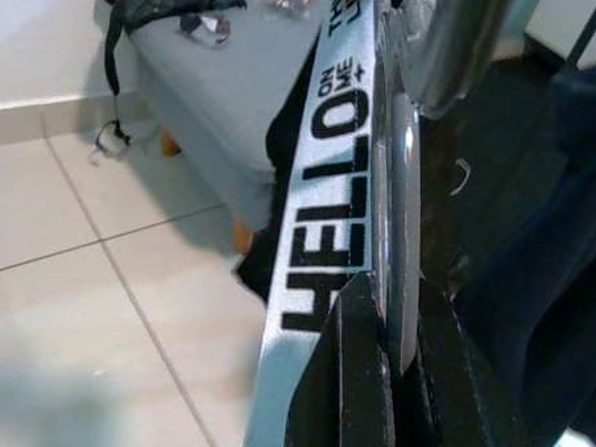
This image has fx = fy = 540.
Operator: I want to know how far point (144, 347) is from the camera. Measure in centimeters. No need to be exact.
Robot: Depth: 98 cm.
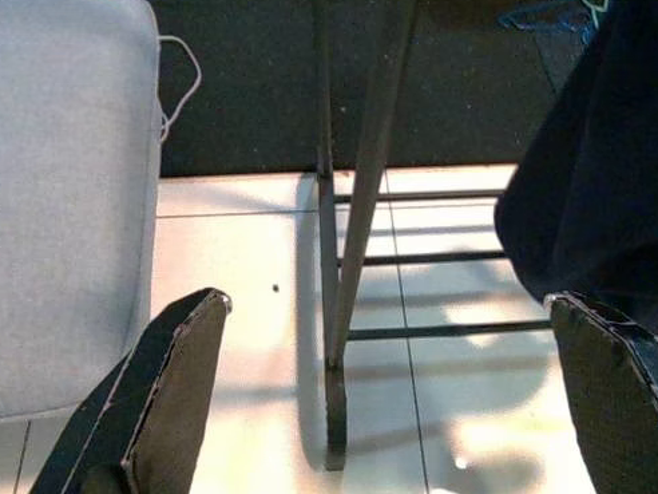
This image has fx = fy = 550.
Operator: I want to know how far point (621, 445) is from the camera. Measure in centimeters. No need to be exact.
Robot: Depth: 8 cm.
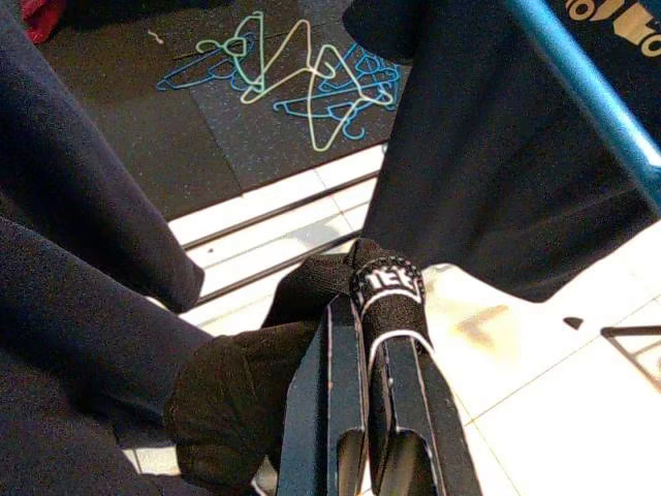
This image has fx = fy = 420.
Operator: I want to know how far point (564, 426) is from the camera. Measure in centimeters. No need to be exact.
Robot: Depth: 84 cm.
